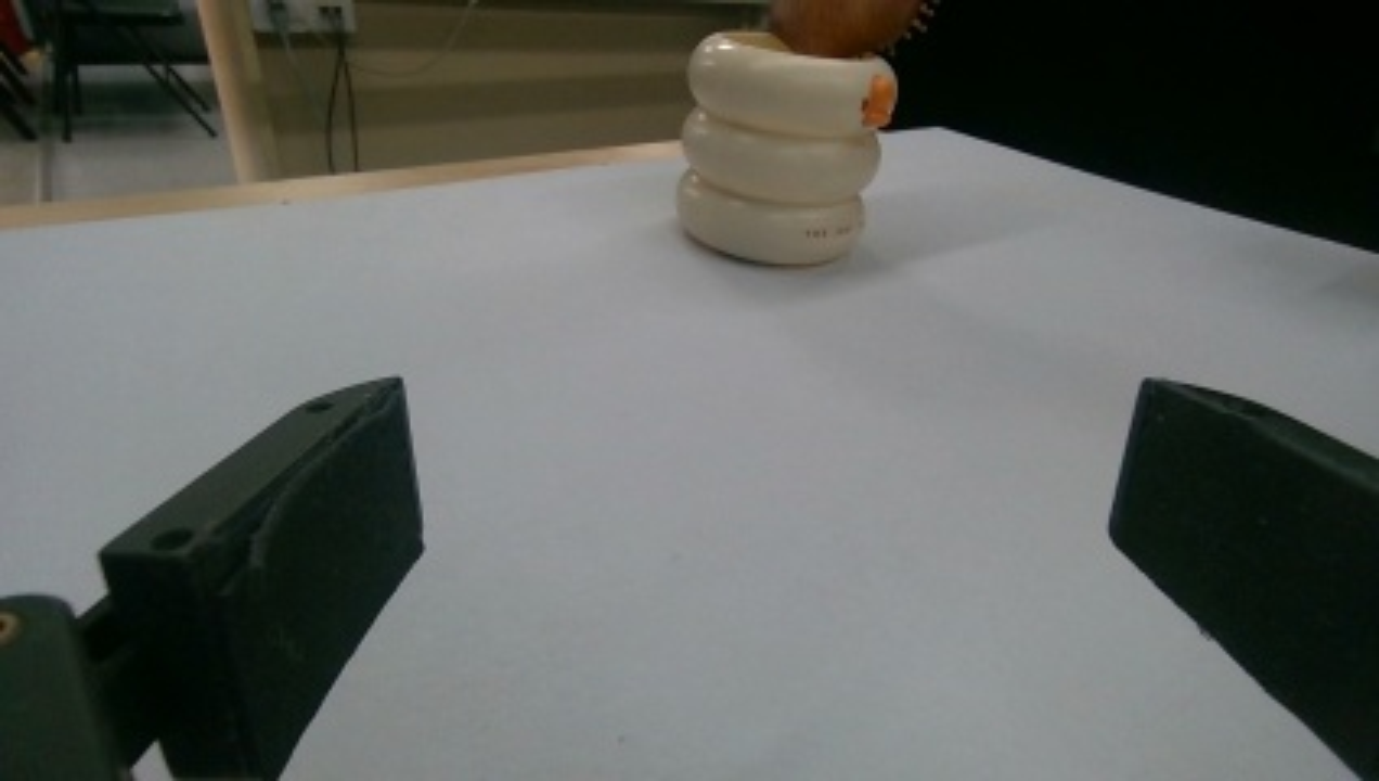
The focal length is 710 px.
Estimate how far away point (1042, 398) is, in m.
0.28
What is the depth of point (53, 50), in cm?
268.2
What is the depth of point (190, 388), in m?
0.23
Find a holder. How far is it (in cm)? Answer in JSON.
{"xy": [782, 148], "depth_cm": 33.1}
